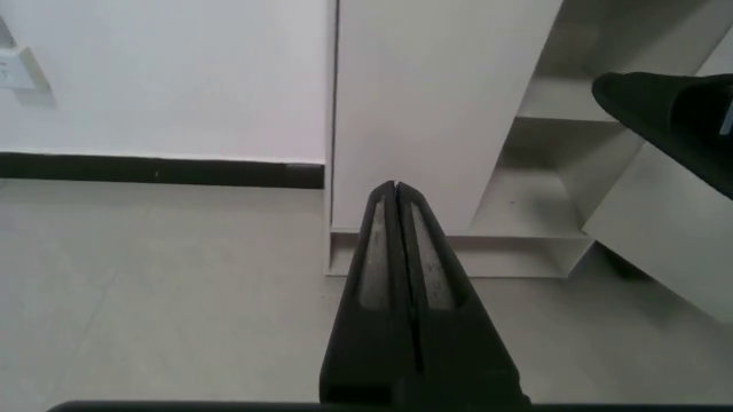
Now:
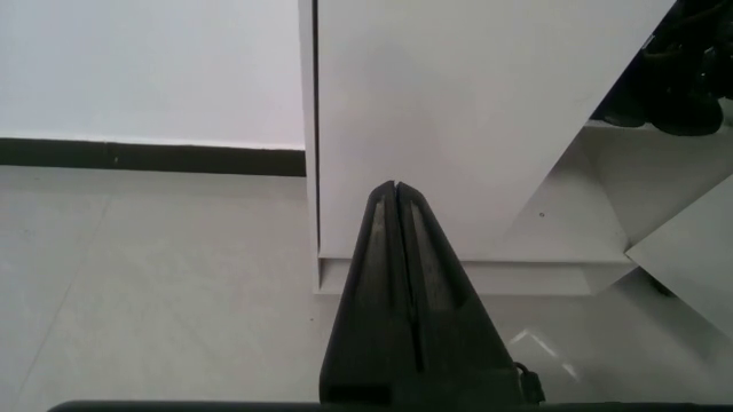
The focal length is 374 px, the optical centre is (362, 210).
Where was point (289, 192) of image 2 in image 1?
[301, 200]
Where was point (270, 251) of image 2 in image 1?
[288, 244]
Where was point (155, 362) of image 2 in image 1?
[192, 328]
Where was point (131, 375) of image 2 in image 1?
[172, 339]
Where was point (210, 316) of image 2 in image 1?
[238, 293]
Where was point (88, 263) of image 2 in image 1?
[134, 254]
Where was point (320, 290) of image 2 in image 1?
[330, 270]
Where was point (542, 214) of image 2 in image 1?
[510, 201]
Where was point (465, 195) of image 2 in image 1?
[444, 168]
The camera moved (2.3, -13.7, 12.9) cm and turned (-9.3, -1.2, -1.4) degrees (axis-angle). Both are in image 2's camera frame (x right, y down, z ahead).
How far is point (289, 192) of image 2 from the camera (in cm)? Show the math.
Match in image 1: (301, 200)
Lens distortion: small
Without the rotation = (301, 200) rotated by (9.3, 1.2, 1.4) degrees = (309, 137)
Shift in y = 137 - 192 = -55 px
Pixels from centre = 137 - 210 = -73 px
Depth = (focal length * move down - pixels from centre * move ahead) / shift = (374 * (-13.7) - (-73) * 12.9) / (-55) = (-5123.8 - (-941.7)) / (-55) = -4182.1 / (-55) = 76.0 cm
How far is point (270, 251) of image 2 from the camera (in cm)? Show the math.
Match in image 1: (288, 244)
Lens distortion: small
Without the rotation = (288, 244) rotated by (9.3, 1.2, 1.4) degrees = (296, 181)
Shift in y = 181 - 251 = -70 px
Pixels from centre = 181 - 210 = -29 px
Depth = (focal length * move down - pixels from centre * move ahead) / shift = (374 * (-13.7) - (-29) * 12.9) / (-70) = (-5123.8 - (-374.1)) / (-70) = -4749.7 / (-70) = 67.9 cm
